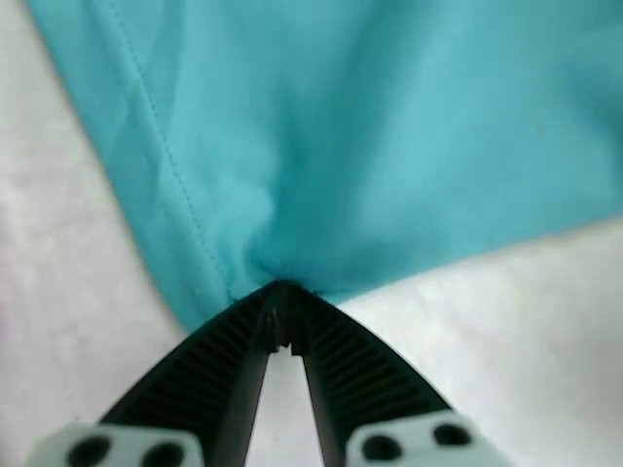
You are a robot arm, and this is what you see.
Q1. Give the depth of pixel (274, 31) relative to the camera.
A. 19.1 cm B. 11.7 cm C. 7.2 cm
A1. B. 11.7 cm

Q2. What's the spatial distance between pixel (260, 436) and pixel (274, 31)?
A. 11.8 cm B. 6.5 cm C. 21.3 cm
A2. A. 11.8 cm

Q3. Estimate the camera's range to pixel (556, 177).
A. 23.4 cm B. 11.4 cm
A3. B. 11.4 cm

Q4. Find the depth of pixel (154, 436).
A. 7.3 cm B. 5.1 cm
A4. A. 7.3 cm

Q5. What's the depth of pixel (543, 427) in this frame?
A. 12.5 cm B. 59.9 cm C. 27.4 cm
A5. A. 12.5 cm

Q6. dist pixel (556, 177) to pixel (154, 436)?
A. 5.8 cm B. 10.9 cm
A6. B. 10.9 cm

